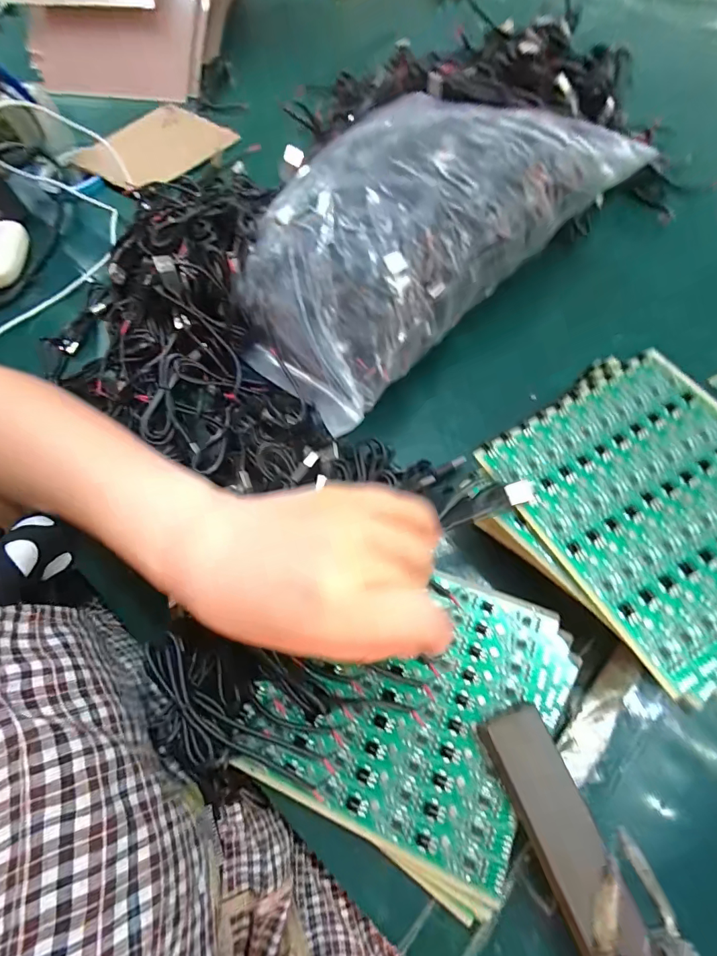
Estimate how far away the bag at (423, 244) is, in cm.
33.2
